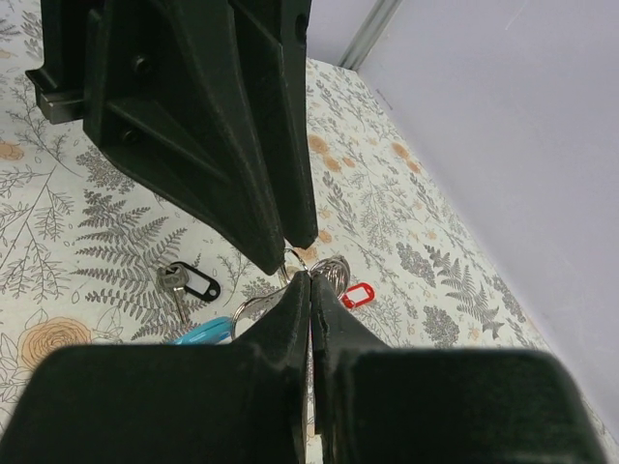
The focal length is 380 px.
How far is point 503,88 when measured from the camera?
0.600 metres

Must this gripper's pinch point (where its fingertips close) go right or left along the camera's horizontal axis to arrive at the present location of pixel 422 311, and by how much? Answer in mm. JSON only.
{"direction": "right", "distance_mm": 132}

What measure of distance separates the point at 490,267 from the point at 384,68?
0.453m

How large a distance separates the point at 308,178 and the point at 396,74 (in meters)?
0.705

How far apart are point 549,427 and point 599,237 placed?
62.2cm

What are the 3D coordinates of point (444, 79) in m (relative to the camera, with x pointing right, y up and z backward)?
(0.236, 0.282, -0.677)

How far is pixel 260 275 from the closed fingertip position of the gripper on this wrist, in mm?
220

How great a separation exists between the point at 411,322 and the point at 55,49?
1.318 ft

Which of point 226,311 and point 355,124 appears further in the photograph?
point 355,124

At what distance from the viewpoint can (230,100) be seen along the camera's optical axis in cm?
11.1

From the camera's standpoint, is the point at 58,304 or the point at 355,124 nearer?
the point at 58,304

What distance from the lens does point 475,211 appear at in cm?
65.7

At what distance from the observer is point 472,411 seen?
31mm

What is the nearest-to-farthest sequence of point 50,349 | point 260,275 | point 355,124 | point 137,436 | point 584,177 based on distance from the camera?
point 137,436 → point 50,349 → point 260,275 → point 584,177 → point 355,124

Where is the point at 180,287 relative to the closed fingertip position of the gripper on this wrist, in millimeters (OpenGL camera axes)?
(-108, -23, -160)

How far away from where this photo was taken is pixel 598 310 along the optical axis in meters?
0.532

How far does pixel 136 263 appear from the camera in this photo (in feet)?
1.003

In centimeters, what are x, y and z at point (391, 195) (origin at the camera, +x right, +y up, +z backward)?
(11.9, 6.2, -57.5)

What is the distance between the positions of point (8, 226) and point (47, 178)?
0.181 feet

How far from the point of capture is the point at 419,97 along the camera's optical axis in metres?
0.721

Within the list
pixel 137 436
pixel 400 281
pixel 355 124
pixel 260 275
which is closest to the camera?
pixel 137 436

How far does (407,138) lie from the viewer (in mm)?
734

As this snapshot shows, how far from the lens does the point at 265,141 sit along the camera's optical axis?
139 mm

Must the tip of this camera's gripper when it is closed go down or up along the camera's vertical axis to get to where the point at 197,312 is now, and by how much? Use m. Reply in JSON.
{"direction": "down", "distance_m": 0.044}

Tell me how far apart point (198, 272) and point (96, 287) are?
0.258 ft

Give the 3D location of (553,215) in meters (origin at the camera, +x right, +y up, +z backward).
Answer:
(0.361, 0.032, -0.563)

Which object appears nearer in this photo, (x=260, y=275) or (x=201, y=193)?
(x=201, y=193)
